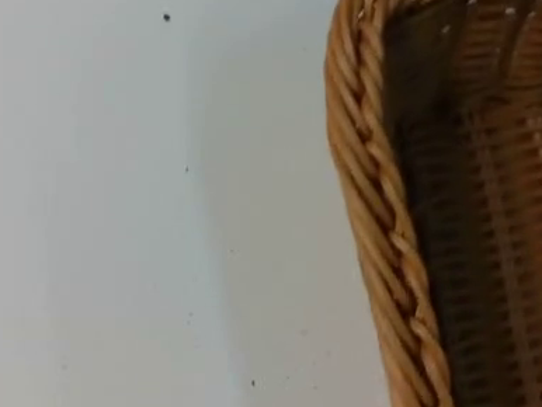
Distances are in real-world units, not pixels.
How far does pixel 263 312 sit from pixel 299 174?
0.05 meters

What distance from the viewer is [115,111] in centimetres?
27.6

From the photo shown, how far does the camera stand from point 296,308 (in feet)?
0.88

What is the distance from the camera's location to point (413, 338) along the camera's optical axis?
0.657ft

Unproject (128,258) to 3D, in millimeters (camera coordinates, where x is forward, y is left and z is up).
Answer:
(262, 43, -17)

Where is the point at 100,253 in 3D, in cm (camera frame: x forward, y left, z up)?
(26.1, 5.1, -1.5)

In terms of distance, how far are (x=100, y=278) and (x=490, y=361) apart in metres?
0.12

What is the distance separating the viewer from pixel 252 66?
0.29 m

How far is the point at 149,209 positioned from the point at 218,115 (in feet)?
0.13

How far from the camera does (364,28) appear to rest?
0.738 feet

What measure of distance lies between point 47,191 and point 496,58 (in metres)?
0.14

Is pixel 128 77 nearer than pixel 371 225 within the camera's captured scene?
No

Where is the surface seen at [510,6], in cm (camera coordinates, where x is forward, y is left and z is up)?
(24.9, -6.8, 5.6)

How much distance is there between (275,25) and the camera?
295 millimetres

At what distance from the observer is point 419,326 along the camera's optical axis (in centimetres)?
20.1

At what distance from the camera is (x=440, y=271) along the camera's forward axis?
0.902 feet

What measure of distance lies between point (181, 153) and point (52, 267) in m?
0.05

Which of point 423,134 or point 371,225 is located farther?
point 423,134

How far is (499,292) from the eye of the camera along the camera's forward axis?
0.907 feet

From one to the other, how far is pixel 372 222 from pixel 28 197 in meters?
0.11
